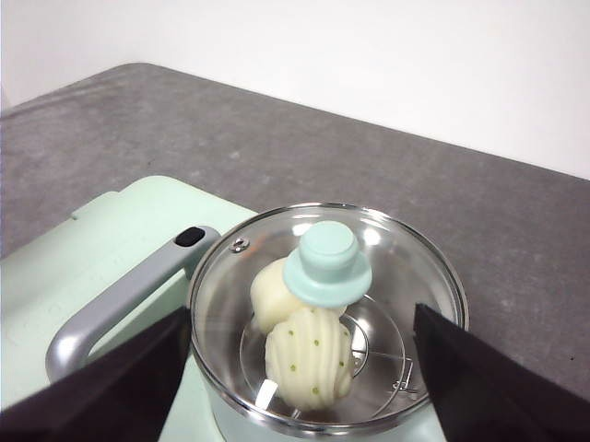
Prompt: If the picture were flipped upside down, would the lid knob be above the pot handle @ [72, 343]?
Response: no

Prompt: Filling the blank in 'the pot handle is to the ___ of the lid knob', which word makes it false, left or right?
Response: right

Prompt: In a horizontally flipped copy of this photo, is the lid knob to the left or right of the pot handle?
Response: left

